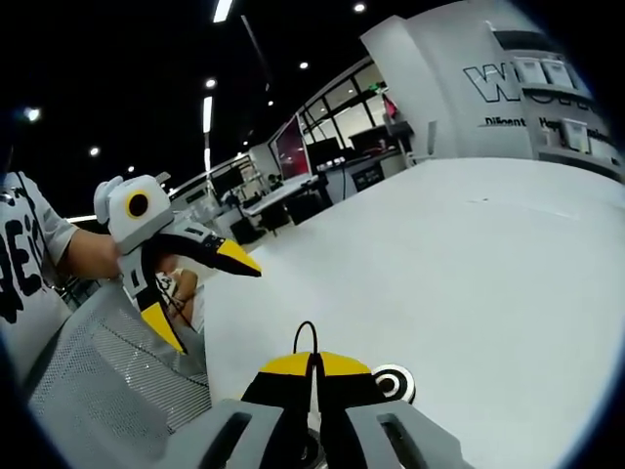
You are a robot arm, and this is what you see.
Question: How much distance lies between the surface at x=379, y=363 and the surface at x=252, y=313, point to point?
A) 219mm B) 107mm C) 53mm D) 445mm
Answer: A

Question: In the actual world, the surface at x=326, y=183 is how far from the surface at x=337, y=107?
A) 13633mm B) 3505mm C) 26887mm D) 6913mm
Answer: B

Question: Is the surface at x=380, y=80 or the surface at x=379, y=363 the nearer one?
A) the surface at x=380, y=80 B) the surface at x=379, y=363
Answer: B

